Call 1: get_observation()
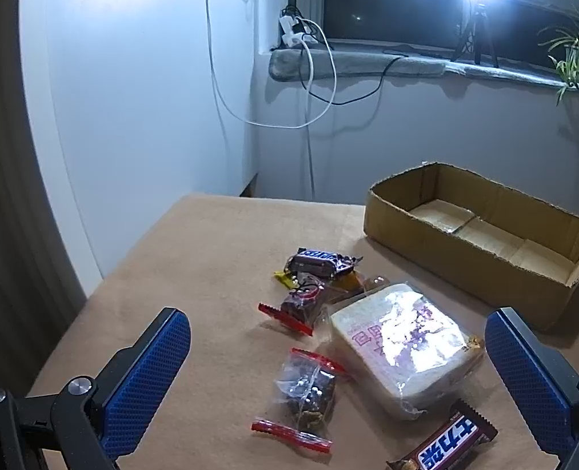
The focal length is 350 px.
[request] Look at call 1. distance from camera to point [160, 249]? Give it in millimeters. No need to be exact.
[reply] 415mm.
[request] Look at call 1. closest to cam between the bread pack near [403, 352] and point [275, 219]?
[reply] The bread pack near [403, 352].
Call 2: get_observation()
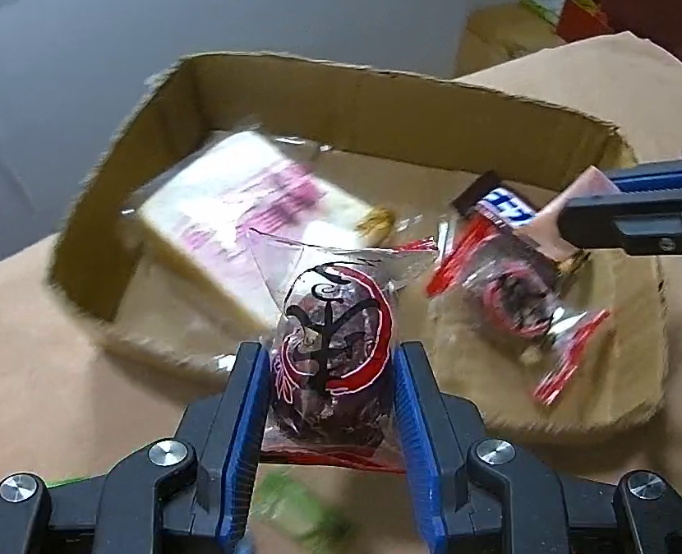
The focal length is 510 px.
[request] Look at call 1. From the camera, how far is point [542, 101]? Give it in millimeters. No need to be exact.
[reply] 668mm.
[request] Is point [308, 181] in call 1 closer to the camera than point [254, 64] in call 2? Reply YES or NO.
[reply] NO.
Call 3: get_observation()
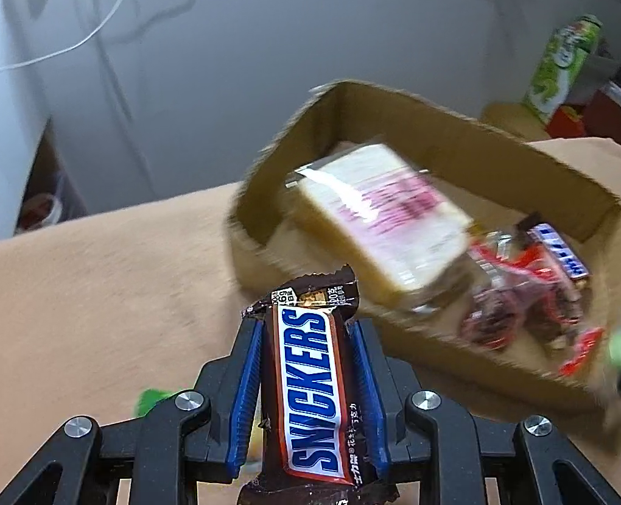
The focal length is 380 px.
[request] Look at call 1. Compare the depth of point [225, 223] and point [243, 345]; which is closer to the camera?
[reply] Point [243, 345].
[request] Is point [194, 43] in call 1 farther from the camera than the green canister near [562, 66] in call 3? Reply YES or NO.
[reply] NO.
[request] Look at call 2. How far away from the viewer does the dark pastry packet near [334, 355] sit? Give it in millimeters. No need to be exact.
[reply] 111mm.
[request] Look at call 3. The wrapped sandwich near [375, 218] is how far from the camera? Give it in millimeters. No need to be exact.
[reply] 211mm.
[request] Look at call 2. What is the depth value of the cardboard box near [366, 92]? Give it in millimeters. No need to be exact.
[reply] 265mm.
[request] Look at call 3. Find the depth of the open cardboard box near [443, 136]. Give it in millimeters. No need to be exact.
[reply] 266mm.
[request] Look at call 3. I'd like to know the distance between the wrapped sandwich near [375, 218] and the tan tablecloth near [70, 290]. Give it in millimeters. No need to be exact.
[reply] 205mm.
